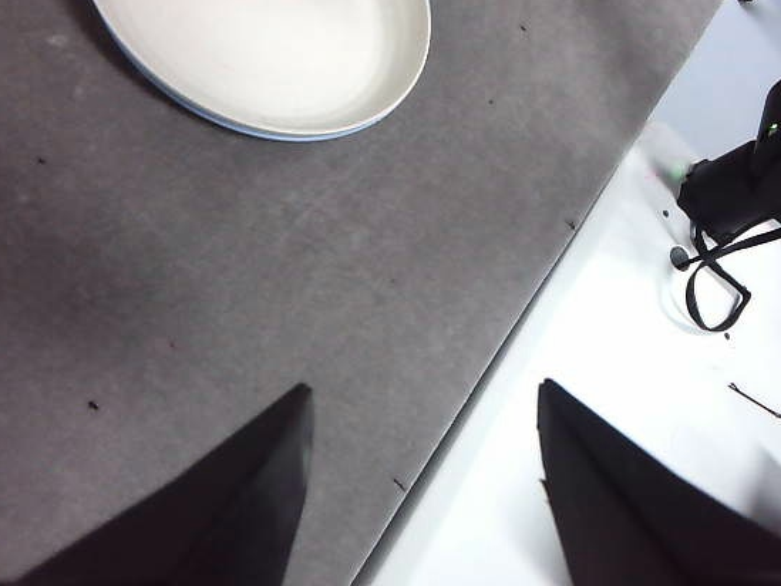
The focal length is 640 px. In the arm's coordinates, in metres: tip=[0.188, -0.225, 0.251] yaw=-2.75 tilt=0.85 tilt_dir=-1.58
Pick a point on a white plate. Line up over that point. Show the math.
White plate: pixel (276, 16)
Going straight down, the gripper lands at: (243, 478)
Error right in the image ≈ -0.011 m, ignoring height (the point only appears right of the landing spot because of the viewpoint)
Error up in the image ≈ 0.270 m
Image right, in the arm's axes = (cos(yaw), sin(yaw)) = (cos(-2.75), sin(-2.75)) = (-0.924, -0.382)
Image up, in the arm's axes = (-sin(yaw), cos(yaw)) = (0.382, -0.924)
Move = error right * image right + error up * image up = -0.011 * (-0.924, -0.382) + 0.270 * (0.382, -0.924) = (0.113, -0.245) m
New position = tip + move = (0.188, -0.225) + (0.113, -0.245) = (0.301, -0.470) m
Distance to move = sqrt(0.113^2 + (-0.245)^2) = 0.270 m
Already lined up (within 0.02 m)? 0.270 >= 0.02, so no
